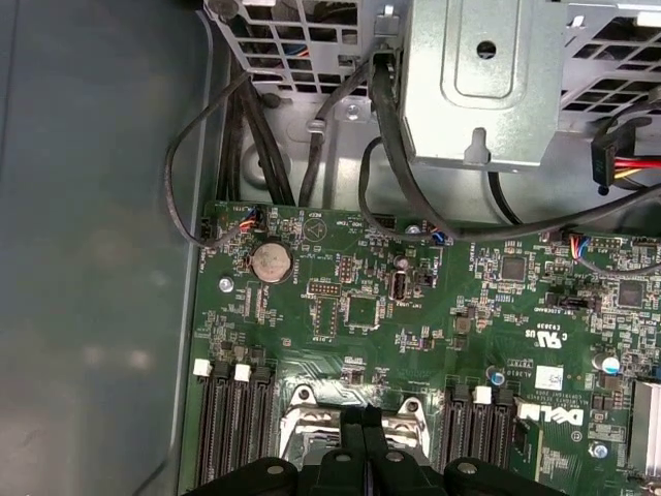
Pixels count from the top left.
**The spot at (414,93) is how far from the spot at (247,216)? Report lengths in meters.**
0.100 m

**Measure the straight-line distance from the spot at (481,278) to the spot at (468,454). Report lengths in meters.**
0.088 m

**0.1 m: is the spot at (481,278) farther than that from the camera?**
yes

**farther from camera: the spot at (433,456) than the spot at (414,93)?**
yes

